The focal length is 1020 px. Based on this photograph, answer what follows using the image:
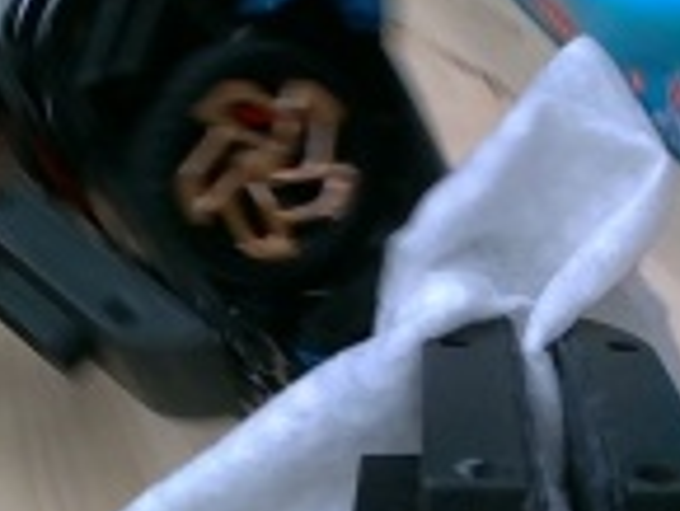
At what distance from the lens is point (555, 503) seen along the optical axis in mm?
87

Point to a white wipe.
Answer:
(372, 443)

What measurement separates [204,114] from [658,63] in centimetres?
16.1

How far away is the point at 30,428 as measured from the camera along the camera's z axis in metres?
0.299

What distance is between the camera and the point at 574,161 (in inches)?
5.00

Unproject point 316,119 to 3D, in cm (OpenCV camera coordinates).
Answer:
(-0.3, -1.9, 14.9)

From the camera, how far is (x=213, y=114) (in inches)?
5.76

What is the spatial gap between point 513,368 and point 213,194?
6.8 centimetres

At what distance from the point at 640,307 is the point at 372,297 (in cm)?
3.9

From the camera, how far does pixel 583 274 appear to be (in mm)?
116

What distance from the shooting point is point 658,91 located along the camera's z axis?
272mm

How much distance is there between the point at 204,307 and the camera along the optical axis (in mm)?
148

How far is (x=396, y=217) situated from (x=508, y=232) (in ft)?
0.090

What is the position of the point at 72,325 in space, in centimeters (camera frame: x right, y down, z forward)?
(-3.5, 1.0, 13.8)

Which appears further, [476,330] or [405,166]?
[405,166]

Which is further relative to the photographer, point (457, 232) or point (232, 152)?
point (232, 152)

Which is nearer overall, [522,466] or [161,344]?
[522,466]

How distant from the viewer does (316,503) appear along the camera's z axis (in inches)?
4.08
